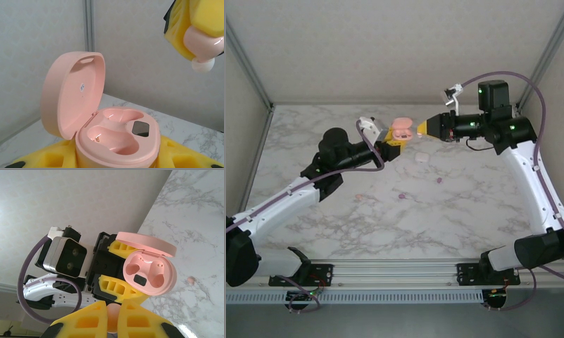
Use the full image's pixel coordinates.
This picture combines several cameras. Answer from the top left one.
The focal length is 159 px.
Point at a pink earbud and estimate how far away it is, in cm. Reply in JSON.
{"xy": [204, 42], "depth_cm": 7.9}
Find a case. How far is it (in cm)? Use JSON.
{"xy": [117, 146], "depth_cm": 7.6}
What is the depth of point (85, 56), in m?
0.07
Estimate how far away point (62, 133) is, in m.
0.07
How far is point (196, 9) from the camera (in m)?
0.08
